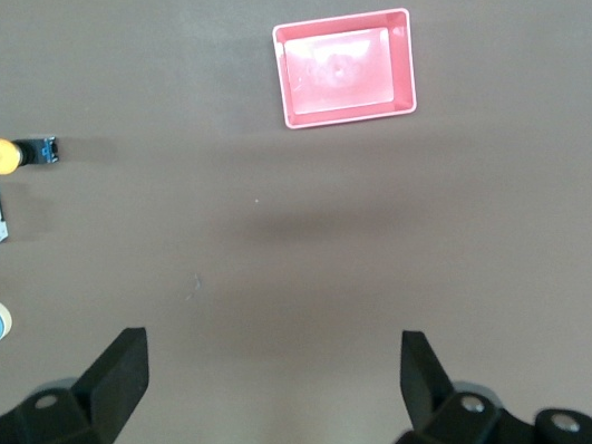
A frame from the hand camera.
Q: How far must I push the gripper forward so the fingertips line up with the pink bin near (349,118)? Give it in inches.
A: 13.6 inches more.
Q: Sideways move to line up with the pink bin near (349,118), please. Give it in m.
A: 0.063 meters to the right.
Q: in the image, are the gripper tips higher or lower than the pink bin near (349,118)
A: In the image, the gripper tips appear lower than the pink bin near (349,118).
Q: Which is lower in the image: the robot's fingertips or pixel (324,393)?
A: Pixel (324,393) is lower in the image.
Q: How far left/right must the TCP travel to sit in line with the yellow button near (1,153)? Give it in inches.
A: Something like 12.5 inches to the left.
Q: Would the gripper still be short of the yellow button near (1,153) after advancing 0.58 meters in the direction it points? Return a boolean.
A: False
